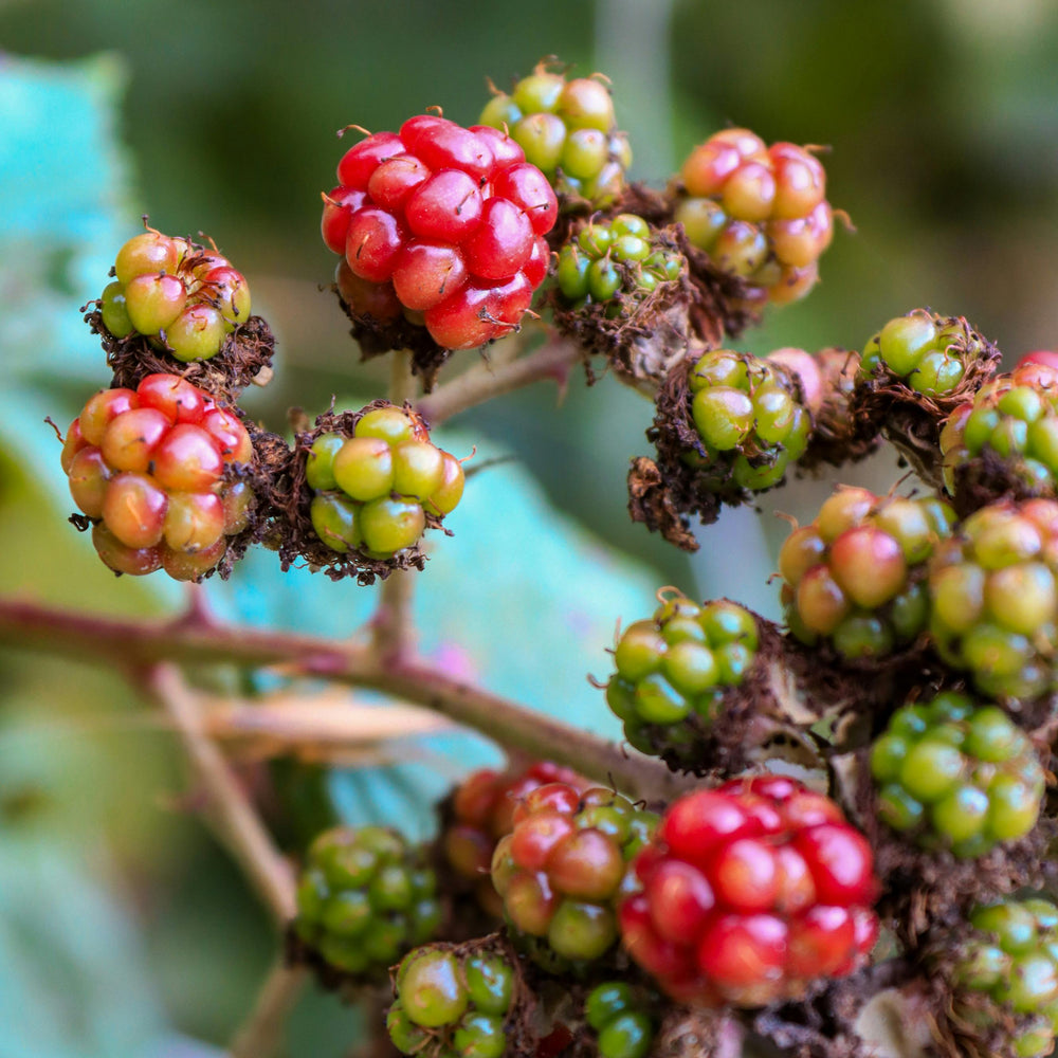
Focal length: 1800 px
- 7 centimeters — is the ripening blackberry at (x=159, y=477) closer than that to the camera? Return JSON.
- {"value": false}
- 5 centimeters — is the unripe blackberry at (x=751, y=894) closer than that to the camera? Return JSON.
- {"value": false}
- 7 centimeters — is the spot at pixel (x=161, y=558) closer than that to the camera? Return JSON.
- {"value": false}
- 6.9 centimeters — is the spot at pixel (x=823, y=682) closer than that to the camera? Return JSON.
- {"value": false}
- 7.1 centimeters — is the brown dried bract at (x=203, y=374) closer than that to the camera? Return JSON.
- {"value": false}
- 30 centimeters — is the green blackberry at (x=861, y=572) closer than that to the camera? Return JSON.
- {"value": true}
